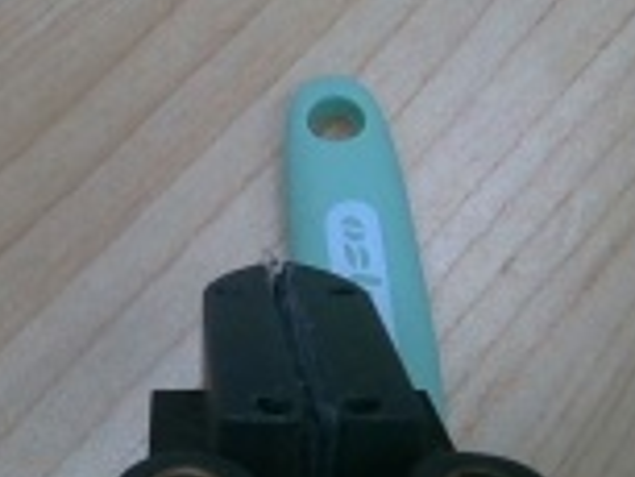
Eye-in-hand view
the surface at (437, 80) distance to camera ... 141 mm.
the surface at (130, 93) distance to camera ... 138 mm.
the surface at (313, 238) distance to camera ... 122 mm.
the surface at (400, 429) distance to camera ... 75 mm.
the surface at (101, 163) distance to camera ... 132 mm.
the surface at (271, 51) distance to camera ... 142 mm.
